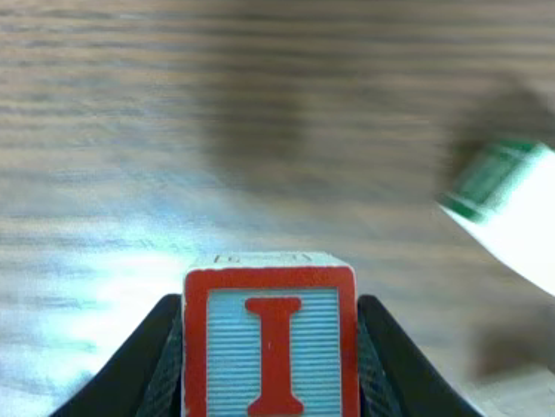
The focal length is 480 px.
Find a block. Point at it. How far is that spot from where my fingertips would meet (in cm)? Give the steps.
Where the fingertips would meet: at (261, 320), depth ≈ 9.5 cm
Block: at (270, 313), depth ≈ 8.0 cm
Ahead = object depth - fingertip depth = 8.0 - 9.5 = -1.5 cm
Right of the fingertips ≈ 0.2 cm
Down from the fingertips ≈ -0.7 cm
Straight-line distance = sqrt(ahead^2 + right^2 + down^2) = sqrt((-1.5)^2 + 0.2^2 + (-0.7)^2) = 1.7 cm
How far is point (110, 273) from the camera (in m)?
0.160
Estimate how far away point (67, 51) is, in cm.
15.3
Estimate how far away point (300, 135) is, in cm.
15.7
